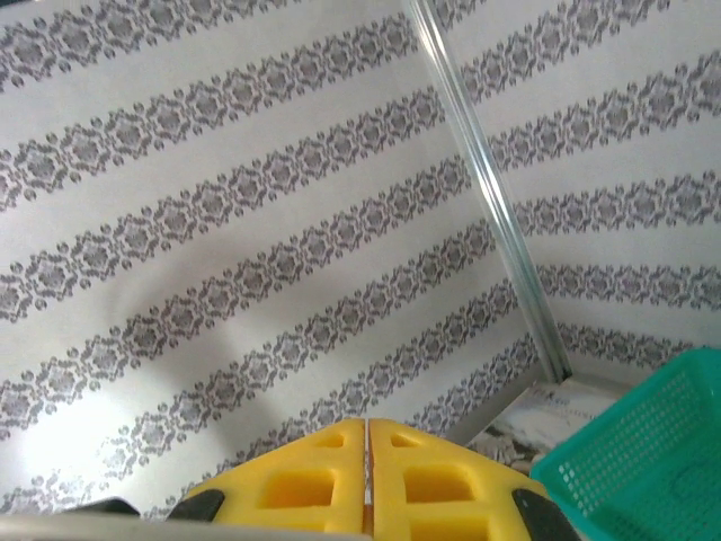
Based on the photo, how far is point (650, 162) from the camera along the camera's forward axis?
0.598m

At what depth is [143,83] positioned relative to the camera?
628mm

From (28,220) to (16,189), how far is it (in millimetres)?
41

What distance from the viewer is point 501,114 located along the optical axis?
2.532 feet

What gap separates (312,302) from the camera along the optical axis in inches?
29.45

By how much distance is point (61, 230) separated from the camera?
1.969 ft

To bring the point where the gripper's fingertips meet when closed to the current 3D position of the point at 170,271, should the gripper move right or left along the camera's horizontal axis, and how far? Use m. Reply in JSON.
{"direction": "left", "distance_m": 0.284}

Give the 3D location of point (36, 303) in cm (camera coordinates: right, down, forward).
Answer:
(-43.9, 3.9, 59.4)

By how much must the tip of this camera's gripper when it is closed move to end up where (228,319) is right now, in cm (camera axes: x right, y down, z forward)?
(-20.9, 3.4, 60.1)

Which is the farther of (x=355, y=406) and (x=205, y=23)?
(x=355, y=406)

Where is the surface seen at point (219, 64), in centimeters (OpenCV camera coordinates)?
(-21.5, -31.9, 66.7)

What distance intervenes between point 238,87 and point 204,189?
168 millimetres

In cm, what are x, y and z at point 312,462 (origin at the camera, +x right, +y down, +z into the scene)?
(-0.8, 3.0, 7.2)

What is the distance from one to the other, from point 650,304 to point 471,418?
38.8 centimetres

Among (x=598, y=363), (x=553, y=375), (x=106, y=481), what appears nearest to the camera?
(x=106, y=481)

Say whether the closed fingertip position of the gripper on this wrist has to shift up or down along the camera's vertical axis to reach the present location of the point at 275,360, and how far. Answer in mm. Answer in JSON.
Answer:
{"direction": "down", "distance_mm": 104}

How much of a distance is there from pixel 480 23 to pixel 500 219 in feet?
1.139

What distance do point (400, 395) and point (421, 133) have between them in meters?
0.484

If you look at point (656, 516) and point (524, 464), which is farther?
point (524, 464)

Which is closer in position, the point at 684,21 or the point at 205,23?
the point at 684,21

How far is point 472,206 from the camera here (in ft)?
2.833

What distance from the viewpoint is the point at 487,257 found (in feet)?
2.901

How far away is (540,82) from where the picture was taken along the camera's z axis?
68.0 centimetres

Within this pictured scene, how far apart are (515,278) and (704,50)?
1.615 feet

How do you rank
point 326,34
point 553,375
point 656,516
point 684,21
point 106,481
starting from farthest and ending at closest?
point 553,375 → point 326,34 → point 106,481 → point 656,516 → point 684,21

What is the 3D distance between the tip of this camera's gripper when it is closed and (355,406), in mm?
722

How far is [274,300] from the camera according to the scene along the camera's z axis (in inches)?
28.42
